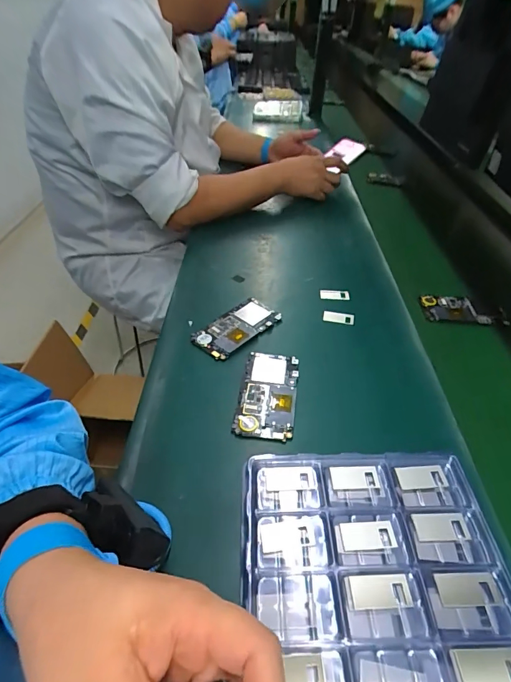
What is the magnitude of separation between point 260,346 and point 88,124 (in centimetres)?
47.1

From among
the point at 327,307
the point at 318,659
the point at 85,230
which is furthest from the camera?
the point at 85,230

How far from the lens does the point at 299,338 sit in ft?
1.848

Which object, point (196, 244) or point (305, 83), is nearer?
point (196, 244)

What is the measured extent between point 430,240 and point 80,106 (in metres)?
0.801

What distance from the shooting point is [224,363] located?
0.508 metres

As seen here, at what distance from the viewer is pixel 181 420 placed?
17.35 inches

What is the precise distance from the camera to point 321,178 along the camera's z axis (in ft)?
2.677

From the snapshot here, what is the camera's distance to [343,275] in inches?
25.64

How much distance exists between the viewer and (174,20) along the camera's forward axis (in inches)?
30.63

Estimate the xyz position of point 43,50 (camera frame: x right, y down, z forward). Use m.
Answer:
(-0.354, -0.483, 0.663)

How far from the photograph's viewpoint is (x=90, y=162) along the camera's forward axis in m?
0.741

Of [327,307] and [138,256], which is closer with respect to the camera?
[327,307]

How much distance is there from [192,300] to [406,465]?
0.381 m

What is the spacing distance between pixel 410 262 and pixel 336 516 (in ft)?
2.694

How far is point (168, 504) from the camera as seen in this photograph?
1.213 feet

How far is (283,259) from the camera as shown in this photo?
0.719m

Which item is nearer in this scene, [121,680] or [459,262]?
[121,680]

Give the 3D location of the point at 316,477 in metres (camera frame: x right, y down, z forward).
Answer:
(0.058, 0.128, 0.373)

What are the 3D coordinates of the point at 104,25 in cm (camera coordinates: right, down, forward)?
(-22.7, -47.4, 59.7)

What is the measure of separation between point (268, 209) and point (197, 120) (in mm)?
227

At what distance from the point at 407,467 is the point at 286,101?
1.399 m

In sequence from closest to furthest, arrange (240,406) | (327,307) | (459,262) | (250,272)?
(240,406), (327,307), (250,272), (459,262)
